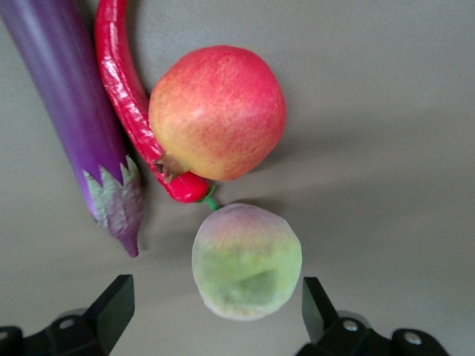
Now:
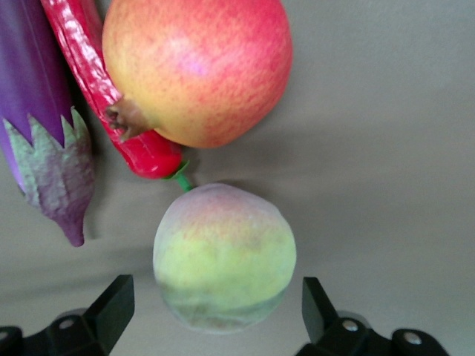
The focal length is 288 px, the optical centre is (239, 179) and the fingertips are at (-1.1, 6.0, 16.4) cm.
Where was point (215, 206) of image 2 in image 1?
[235, 224]
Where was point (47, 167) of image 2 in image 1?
[113, 201]
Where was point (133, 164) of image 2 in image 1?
[173, 193]
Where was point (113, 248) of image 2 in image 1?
[160, 257]
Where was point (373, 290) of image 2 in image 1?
[377, 284]
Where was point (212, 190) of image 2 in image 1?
[233, 211]
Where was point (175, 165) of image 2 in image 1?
[204, 191]
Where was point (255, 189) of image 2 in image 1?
[269, 205]
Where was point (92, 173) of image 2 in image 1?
[142, 201]
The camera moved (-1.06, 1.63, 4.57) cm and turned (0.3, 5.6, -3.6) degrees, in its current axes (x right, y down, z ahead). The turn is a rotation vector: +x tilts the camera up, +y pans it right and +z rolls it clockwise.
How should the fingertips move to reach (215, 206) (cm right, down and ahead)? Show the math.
Same point in image 1: (235, 224)
Lens distortion: small
With the camera's turn undone = (235, 224) rotated by (-0.3, -5.6, 3.6) degrees = (204, 225)
Disparity in y = 225 - 206 = 19 px
Pixels from centre = 225 - 179 = 46 px
Depth = (focal length * move down - pixels from centre * move ahead) / disparity = (288 * 1.63 - 46 * 4.57) / 19 = (469.44 - 210.22) / 19 = 259.22 / 19 = 13.6 cm
Right of the camera = (x - centre x) * depth / focal length = (215 - 239) * 13.6 / 288 = -1.1 cm
Down from the camera = (y - centre y) * depth / focal length = (206 - 179) * 13.6 / 288 = 1.3 cm
Offset = (right, down, depth) - fingertips = (-1.1, 1.3, 13.6) - (-1.1, 6.0, 16.4) = (0.0, -4.7, -2.8) cm
Between the fingers? no
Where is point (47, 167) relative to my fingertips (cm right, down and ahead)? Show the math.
Same point in image 1: (113, 201)
Lens distortion: small
With the camera's turn undone = (113, 201) rotated by (-0.3, -5.6, 3.6) degrees = (77, 194)
Disparity in x = 77 - 47 = 30 px
Pixels from centre = 77 - 239 = -162 px
Depth = (focal length * move right - pixels from centre * move ahead) / disparity = (288 * (-1.06) - (-162) * 4.57) / 30 = (-305.28 - (-740.34)) / 30 = 435.06 / 30 = 14.5 cm
Right of the camera = (x - centre x) * depth / focal length = (47 - 239) * 14.5 / 288 = -9.7 cm
Down from the camera = (y - centre y) * depth / focal length = (167 - 179) * 14.5 / 288 = -0.6 cm
Offset = (right, down, depth) - fingertips = (-9.7, -0.6, 14.5) - (-1.1, 6.0, 16.4) = (-8.6, -6.6, -1.9) cm
Between the fingers? no
